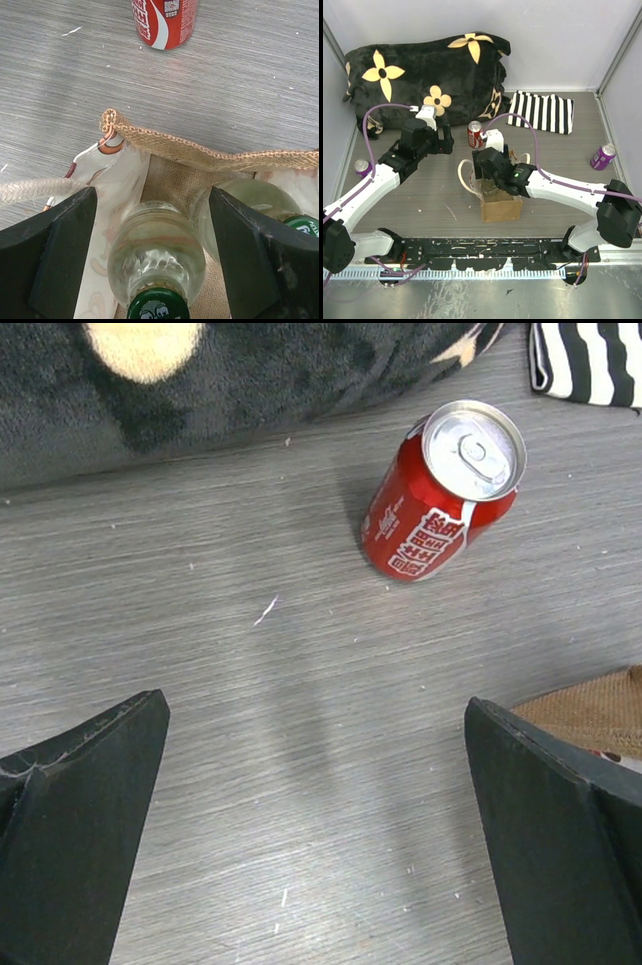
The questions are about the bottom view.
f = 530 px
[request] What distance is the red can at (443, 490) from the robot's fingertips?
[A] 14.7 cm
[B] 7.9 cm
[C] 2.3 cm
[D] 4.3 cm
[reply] [A] 14.7 cm
